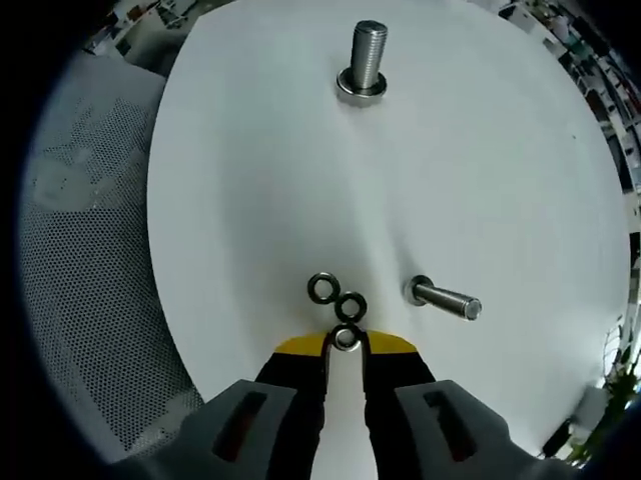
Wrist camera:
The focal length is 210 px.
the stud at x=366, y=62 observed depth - 9.6 centimetres.
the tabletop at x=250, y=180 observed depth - 13.0 centimetres.
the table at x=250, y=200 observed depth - 12.9 centimetres.
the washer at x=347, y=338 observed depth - 12.2 centimetres.
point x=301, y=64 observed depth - 14.0 centimetres.
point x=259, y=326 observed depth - 12.2 centimetres.
